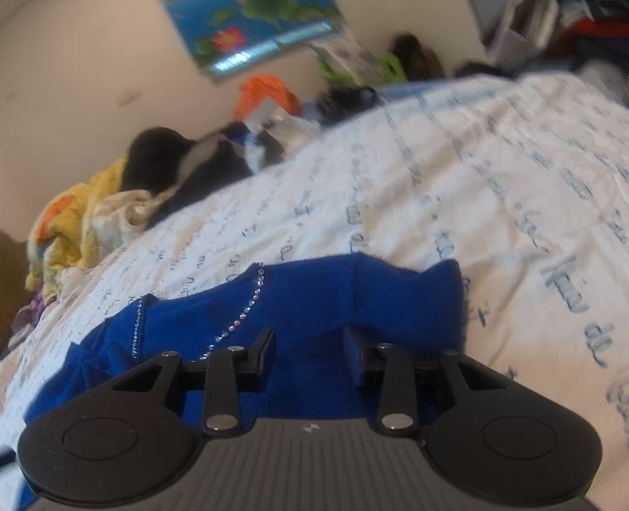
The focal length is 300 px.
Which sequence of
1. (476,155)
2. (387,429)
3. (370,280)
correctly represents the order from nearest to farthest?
(387,429) → (370,280) → (476,155)

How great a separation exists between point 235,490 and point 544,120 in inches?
16.52

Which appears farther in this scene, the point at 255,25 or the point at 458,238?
the point at 255,25

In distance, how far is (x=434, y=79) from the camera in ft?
6.055

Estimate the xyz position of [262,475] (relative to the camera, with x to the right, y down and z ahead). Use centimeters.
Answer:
(-0.9, 3.8, 4.1)

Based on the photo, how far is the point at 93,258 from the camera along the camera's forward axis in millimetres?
680

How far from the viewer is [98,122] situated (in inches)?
59.68

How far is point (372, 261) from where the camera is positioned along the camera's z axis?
0.612 ft

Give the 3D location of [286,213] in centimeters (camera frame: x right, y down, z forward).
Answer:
(-3.0, -4.7, 32.7)

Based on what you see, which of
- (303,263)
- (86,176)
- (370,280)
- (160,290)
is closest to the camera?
(370,280)

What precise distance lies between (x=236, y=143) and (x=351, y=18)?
6.186 ft

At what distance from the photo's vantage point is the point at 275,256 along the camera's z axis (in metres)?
0.265

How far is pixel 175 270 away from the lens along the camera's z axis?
13.92 inches

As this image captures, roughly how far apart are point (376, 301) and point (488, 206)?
0.121 m

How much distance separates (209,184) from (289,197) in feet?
1.124

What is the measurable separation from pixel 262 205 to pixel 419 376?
1.115ft

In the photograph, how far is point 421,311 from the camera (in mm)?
124

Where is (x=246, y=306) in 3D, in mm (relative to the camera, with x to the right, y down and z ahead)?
(-51, 39, 220)

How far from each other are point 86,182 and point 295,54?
171.9 centimetres

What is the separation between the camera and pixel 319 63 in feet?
6.225

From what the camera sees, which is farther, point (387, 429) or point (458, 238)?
point (458, 238)

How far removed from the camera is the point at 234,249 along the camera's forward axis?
1.053 ft
